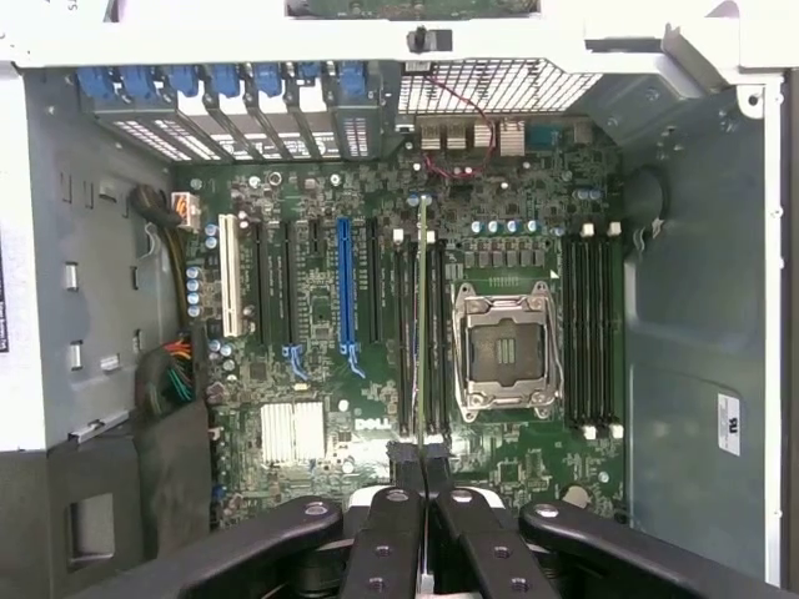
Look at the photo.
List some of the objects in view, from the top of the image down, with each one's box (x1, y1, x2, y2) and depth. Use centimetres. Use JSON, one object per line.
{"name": "green motherboard", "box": [176, 129, 625, 527], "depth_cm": 35.1}
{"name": "black cable bundle", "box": [129, 185, 187, 328], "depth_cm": 29.2}
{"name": "blue expansion slot", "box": [337, 217, 366, 378], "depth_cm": 35.2}
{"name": "black memory slot", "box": [366, 217, 383, 343], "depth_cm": 35.0}
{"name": "black memory slot", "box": [280, 221, 298, 346], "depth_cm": 34.8}
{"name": "black memory slot", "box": [253, 223, 271, 346], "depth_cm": 34.9}
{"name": "black memory slot", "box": [562, 238, 577, 427], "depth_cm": 36.1}
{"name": "black memory slot", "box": [434, 240, 449, 433], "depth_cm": 36.0}
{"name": "black memory slot", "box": [602, 240, 617, 423], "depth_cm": 36.7}
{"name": "black memory slot", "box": [584, 240, 603, 424], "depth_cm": 36.4}
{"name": "black memory slot", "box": [596, 240, 610, 423], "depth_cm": 36.2}
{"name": "black memory slot", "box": [577, 241, 594, 424], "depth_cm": 36.5}
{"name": "black memory slot", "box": [403, 242, 418, 404], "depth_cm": 36.0}
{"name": "black memory slot", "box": [423, 245, 439, 434], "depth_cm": 36.3}
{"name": "black memory slot", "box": [393, 248, 412, 436], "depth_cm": 36.1}
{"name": "silver CPU socket", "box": [452, 282, 561, 422], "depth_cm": 36.3}

